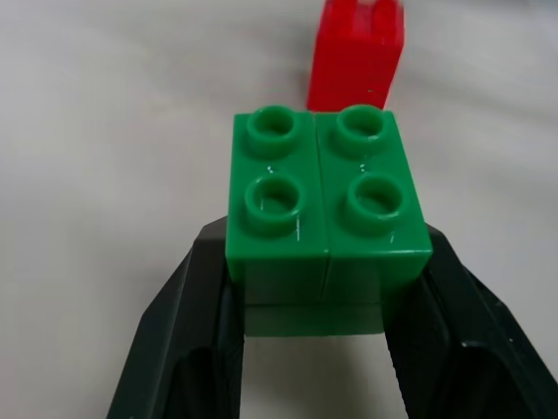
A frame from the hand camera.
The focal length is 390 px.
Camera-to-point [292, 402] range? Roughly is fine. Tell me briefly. Point [292, 402] sits about 0.09 m away.
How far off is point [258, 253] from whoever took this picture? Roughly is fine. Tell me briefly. It's roughly 0.06 m from the lens.
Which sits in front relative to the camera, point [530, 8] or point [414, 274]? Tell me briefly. It looks like point [414, 274] is nearer.
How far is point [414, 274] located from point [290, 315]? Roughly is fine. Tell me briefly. Close to 0.03 m.
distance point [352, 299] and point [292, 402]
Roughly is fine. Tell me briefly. 0.03 m or so.
